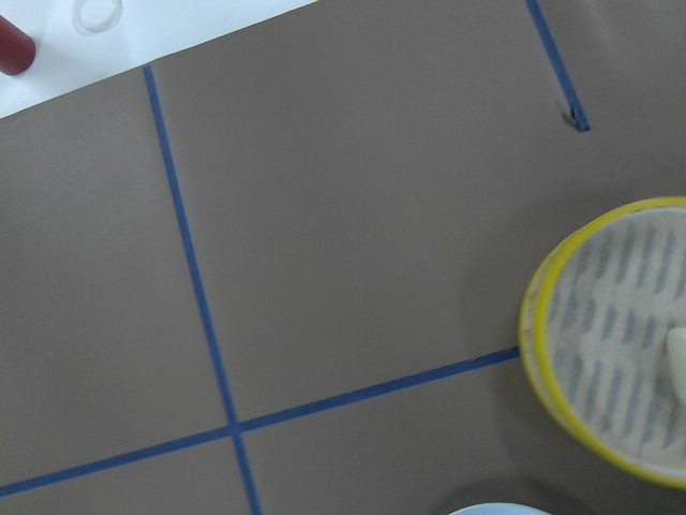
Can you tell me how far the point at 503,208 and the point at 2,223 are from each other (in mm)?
532

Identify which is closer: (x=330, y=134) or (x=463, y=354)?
(x=463, y=354)

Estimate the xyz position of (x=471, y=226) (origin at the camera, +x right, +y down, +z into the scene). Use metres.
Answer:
(0.120, -0.032, 0.468)

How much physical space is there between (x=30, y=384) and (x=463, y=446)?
1.439ft

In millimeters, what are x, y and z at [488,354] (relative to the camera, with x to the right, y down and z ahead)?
(130, 85, 450)

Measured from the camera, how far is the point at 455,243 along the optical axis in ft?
1.537

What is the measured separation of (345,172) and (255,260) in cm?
12.5

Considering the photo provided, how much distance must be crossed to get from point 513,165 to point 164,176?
35.3 centimetres

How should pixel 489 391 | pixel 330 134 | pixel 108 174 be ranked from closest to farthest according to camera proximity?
pixel 489 391 < pixel 330 134 < pixel 108 174

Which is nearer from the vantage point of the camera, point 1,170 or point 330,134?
point 330,134

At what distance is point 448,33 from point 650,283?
300 mm

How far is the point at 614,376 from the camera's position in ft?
1.332

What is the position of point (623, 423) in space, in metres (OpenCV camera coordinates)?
(0.225, 0.131, 0.400)

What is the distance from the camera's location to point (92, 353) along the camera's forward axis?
50.9 centimetres

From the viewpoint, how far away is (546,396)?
1.307ft

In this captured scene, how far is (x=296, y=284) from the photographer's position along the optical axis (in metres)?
0.487

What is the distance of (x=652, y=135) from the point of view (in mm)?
454

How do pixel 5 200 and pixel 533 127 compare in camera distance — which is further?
pixel 5 200

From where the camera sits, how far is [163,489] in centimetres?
47.9

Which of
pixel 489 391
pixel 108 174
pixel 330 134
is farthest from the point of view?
pixel 108 174

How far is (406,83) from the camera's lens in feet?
1.633

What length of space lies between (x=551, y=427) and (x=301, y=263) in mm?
269

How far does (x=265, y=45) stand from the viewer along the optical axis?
52.8cm
